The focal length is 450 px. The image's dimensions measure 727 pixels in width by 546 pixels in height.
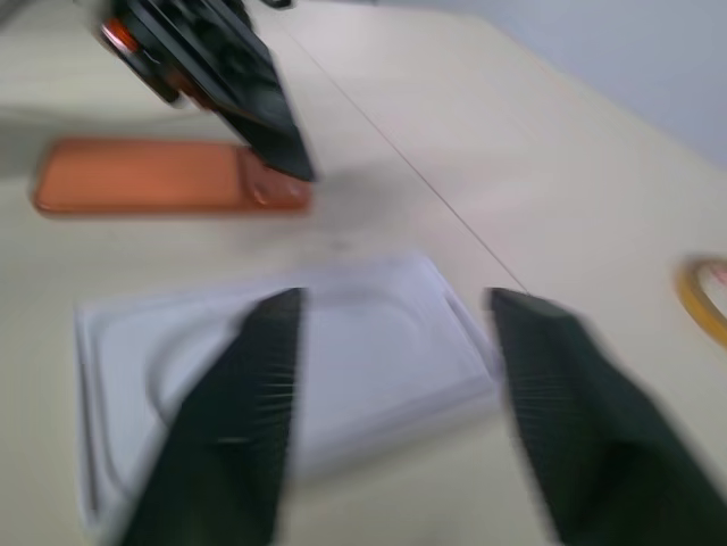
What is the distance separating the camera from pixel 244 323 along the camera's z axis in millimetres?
84

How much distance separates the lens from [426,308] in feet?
0.830

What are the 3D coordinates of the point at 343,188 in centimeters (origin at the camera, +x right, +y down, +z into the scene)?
(-1.0, -6.3, 33.4)

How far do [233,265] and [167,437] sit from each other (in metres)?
0.193

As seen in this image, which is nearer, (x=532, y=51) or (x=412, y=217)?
(x=412, y=217)

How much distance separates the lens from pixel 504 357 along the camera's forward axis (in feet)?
0.303

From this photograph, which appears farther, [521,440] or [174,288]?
[174,288]

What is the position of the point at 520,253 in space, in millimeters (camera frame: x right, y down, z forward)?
(115, -14, 314)

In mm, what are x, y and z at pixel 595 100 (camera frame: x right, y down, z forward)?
(324, -234, 605)

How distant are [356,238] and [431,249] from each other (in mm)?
51

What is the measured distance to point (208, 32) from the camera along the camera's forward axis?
6.85 inches

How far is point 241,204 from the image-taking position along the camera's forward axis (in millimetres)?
279

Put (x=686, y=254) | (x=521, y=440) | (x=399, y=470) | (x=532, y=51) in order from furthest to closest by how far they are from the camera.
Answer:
(x=532, y=51) > (x=686, y=254) > (x=399, y=470) > (x=521, y=440)

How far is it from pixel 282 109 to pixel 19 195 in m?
0.181

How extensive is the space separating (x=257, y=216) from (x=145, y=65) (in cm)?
11.9

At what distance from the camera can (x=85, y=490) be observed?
15.7cm

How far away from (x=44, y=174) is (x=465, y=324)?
0.264 metres

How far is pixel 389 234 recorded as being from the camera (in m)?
0.302

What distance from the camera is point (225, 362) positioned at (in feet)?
0.246

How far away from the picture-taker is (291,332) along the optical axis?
8.7 cm

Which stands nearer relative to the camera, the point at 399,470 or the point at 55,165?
the point at 399,470

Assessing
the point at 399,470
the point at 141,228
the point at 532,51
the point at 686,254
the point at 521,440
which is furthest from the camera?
the point at 532,51

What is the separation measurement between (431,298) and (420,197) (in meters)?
0.112
